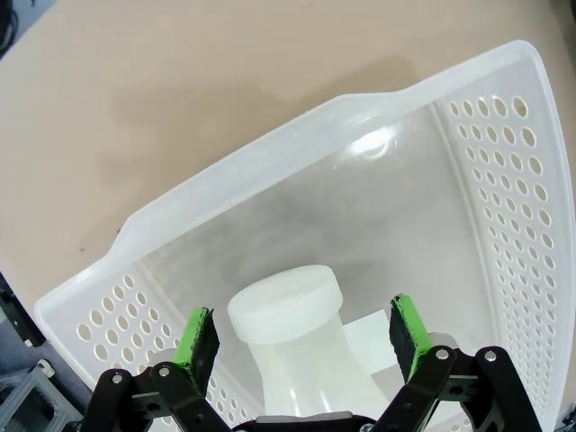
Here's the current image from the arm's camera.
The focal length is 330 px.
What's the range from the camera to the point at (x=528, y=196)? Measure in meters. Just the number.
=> 0.113
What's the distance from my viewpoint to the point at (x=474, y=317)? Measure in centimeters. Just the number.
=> 19.3
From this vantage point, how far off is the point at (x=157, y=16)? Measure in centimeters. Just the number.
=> 13.4
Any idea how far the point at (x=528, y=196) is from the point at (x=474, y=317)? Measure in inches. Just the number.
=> 4.5
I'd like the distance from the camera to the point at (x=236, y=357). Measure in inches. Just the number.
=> 7.7
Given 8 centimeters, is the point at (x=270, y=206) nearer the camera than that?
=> No
